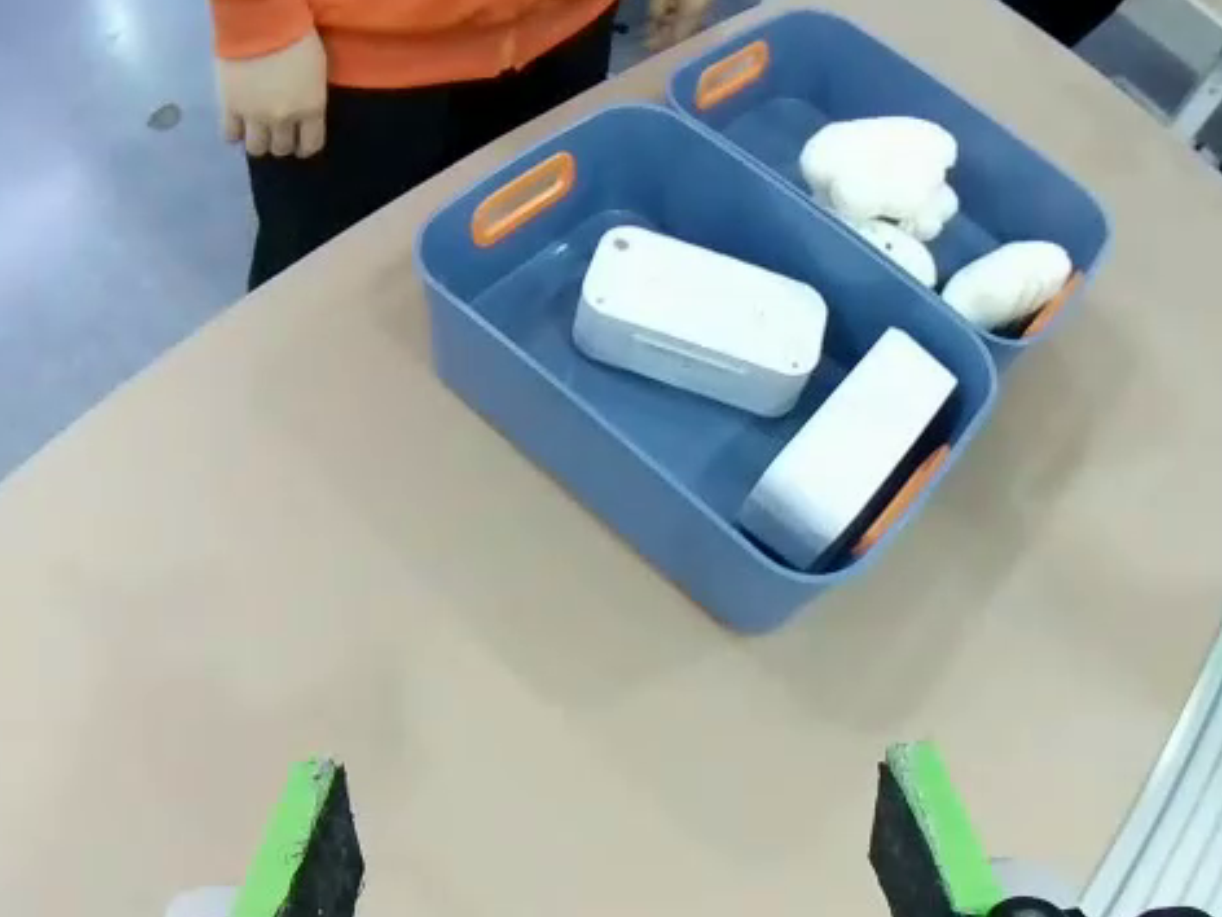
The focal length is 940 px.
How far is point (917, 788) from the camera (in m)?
0.124
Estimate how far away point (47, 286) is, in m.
1.551
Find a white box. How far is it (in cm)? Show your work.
Position in the image: (674, 312)
Edges: (583, 282), (819, 360)
Apparent size = √((819 - 583)² + (360 - 282)²) = 249 px
Physical size ≈ 13.7 cm
Depth = focal length × physical size / apparent size = 940 × 13.7 / 249 = 51.7 cm
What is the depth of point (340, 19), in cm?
61.8
